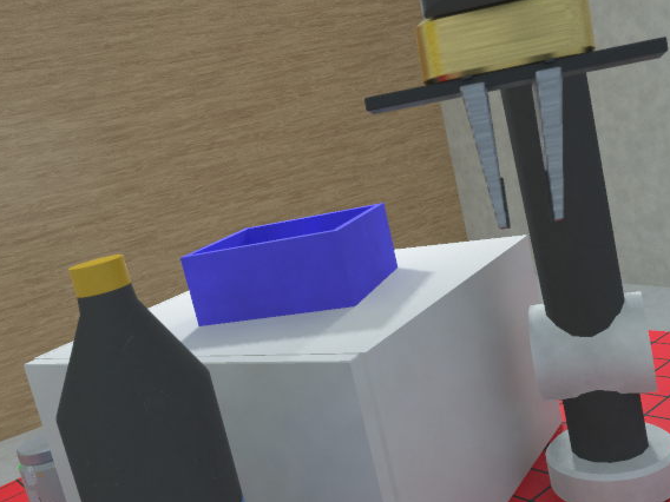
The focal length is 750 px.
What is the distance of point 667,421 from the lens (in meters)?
0.742

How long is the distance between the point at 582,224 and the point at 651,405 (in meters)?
0.311

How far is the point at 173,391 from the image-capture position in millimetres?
398

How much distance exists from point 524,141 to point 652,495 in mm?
301

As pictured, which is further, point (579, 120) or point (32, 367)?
point (32, 367)

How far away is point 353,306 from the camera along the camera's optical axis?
0.631 metres

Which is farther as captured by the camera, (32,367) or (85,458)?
(32,367)

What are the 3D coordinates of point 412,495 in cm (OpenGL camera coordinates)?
(5.5, -17.3, -53.0)

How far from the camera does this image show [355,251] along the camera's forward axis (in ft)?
2.131

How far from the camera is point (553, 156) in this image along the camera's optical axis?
12.26 inches

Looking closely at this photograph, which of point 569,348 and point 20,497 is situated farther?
point 20,497

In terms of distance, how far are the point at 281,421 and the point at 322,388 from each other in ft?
0.169

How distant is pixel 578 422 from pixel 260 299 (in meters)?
0.289

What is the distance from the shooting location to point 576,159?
1.826ft

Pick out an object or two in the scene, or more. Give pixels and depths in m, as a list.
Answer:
- bin [291, 266]: 0.643 m
- bottle [144, 424]: 0.387 m

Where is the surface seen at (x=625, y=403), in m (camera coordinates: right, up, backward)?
(0.236, -0.124, -0.613)

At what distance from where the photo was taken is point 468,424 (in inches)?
24.09

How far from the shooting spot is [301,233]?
2.524 feet
